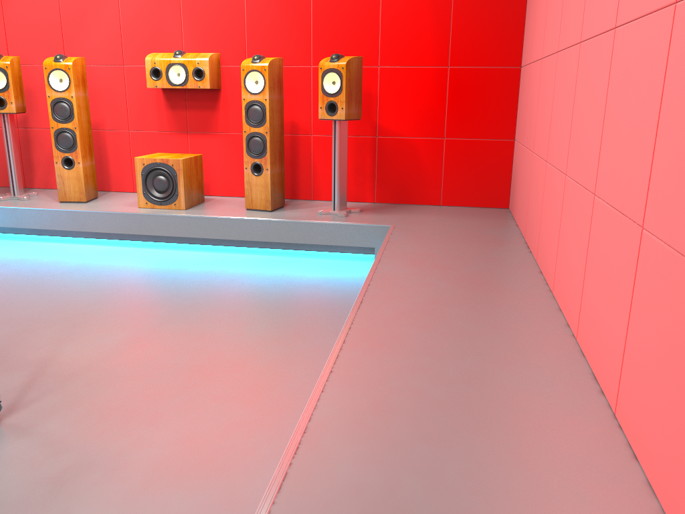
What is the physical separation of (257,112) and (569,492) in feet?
10.8

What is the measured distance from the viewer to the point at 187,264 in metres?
3.77

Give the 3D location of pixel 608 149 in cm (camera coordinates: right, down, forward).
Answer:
(79, -32, 176)

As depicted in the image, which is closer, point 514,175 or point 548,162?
point 548,162

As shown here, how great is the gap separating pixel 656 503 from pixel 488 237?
2.38 metres

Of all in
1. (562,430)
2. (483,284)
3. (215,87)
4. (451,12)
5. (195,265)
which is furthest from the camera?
(215,87)

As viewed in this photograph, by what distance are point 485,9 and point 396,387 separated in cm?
328

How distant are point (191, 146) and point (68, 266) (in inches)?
57.7

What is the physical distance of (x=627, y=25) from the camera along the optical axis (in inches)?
64.4

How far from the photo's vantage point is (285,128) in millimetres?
4534

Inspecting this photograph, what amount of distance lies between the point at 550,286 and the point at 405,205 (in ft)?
6.62

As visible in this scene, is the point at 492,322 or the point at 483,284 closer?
the point at 492,322

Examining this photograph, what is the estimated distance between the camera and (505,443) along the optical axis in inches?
55.8

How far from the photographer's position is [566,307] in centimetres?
222

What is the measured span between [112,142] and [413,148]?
2.43 m

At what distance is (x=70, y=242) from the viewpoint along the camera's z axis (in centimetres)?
427

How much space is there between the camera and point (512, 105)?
4208 millimetres

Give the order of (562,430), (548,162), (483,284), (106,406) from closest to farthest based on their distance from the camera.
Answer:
1. (562,430)
2. (106,406)
3. (483,284)
4. (548,162)

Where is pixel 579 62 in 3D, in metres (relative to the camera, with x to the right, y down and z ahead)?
(0.89, -0.73, 2.23)

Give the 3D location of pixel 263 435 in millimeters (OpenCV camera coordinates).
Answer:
(-250, 568, 1890)

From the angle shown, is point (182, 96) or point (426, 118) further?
point (182, 96)

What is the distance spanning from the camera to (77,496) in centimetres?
159

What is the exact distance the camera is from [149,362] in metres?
2.39
